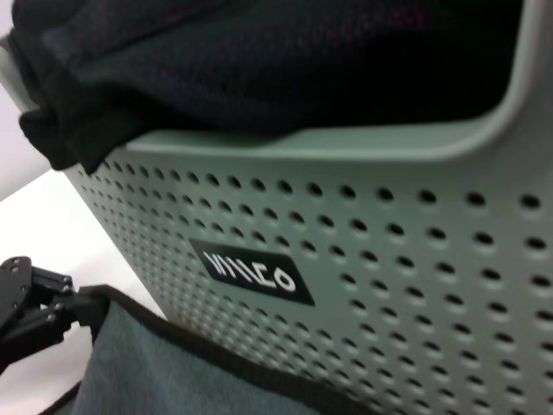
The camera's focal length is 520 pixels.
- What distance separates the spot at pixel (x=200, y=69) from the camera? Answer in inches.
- About 5.0 in.
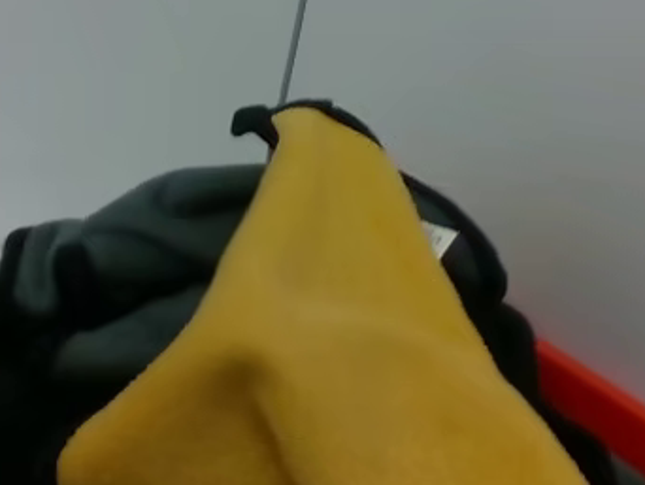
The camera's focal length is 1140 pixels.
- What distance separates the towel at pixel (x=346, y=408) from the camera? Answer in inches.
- About 12.0 in.
